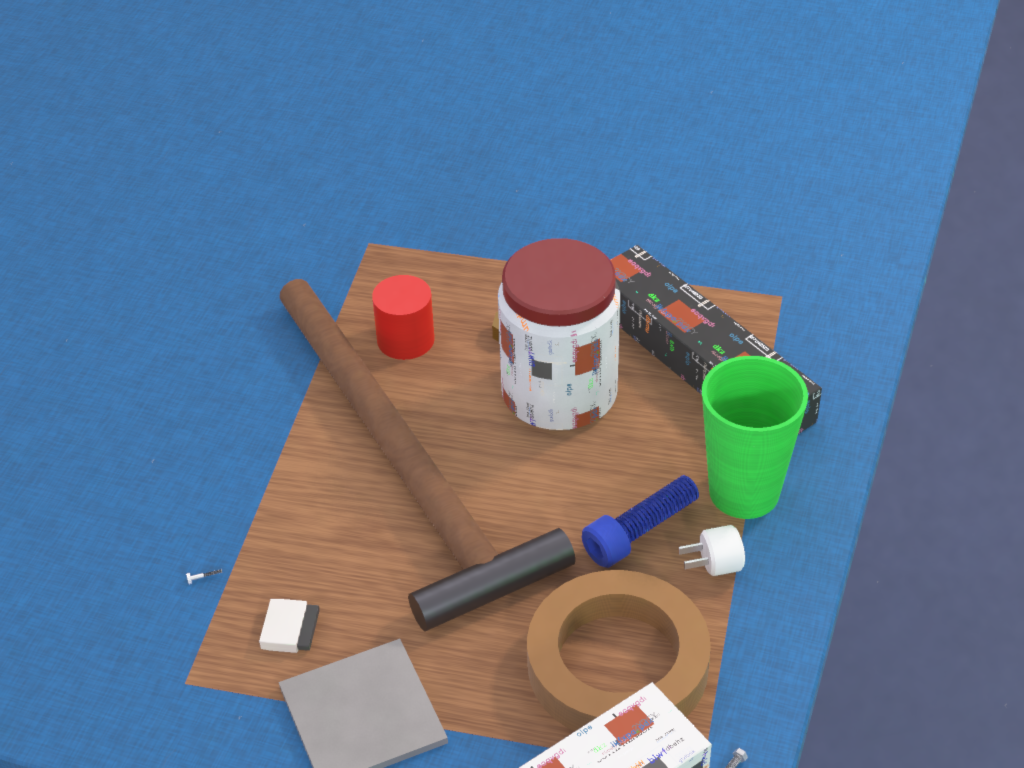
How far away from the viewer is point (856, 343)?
1.330 m

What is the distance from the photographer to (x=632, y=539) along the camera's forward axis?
1.187 meters

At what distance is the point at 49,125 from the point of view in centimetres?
154.2

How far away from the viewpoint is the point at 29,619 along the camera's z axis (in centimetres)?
116.7

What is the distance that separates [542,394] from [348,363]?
0.490ft

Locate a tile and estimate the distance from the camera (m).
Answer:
(363, 710), 1.104 m

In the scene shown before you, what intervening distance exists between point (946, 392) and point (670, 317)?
41.41 inches

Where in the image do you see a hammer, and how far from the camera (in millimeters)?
(426, 483), 1209 millimeters

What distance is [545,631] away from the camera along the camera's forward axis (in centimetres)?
112.1

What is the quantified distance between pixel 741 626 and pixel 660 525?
0.098 m

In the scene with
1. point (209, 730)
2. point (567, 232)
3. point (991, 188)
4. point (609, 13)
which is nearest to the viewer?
point (209, 730)

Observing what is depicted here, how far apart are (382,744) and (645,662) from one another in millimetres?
175

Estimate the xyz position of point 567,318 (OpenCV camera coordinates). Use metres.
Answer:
(0.037, -0.044, 1.194)

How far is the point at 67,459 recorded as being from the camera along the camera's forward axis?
1.266 m

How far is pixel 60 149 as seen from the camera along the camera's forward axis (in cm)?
151.8

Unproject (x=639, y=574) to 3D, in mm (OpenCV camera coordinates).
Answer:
(82, 123, 1151)

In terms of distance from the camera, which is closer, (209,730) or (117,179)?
(209,730)

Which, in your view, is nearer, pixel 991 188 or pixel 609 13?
pixel 609 13

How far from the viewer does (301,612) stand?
1.154 meters
